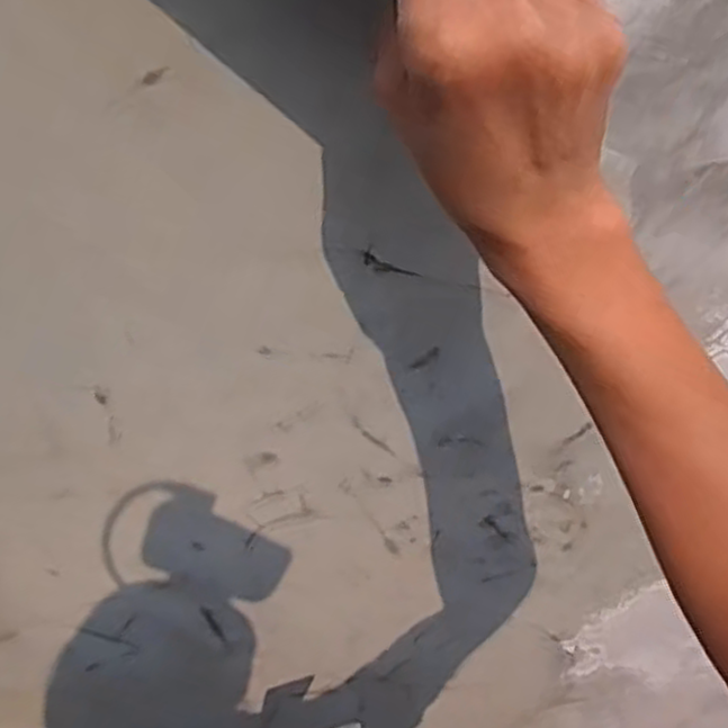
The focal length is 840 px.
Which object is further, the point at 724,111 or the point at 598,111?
the point at 724,111

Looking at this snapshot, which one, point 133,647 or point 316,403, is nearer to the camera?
point 316,403

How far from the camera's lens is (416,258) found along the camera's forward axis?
429 millimetres

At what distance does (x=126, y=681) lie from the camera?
78.8cm

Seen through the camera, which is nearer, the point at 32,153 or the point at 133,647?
the point at 32,153

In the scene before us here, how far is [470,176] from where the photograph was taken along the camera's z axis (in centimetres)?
27.5

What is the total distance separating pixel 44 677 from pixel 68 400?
383mm

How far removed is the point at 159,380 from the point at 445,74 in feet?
0.933

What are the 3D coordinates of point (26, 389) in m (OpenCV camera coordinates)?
(-0.180, 0.015, 0.484)

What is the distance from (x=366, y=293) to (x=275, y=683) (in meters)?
0.527

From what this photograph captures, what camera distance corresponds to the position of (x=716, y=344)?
48.9cm

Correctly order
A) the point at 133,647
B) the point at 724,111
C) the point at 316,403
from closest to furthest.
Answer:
the point at 724,111 → the point at 316,403 → the point at 133,647

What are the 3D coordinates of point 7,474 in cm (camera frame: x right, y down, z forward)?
(-20.9, 6.7, 53.0)

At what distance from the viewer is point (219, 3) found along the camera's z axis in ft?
1.081

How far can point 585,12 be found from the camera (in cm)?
25.1

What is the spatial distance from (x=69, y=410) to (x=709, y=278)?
364 millimetres

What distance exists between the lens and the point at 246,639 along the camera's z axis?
29.40 inches

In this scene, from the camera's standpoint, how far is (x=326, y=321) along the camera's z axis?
45.9 cm

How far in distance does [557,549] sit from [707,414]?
1.322ft

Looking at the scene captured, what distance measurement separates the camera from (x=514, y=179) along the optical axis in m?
0.275

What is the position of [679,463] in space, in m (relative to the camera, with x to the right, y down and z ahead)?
(0.116, 0.037, 0.297)

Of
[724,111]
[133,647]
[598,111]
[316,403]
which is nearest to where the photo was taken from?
[598,111]

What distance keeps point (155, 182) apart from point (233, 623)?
44.2cm
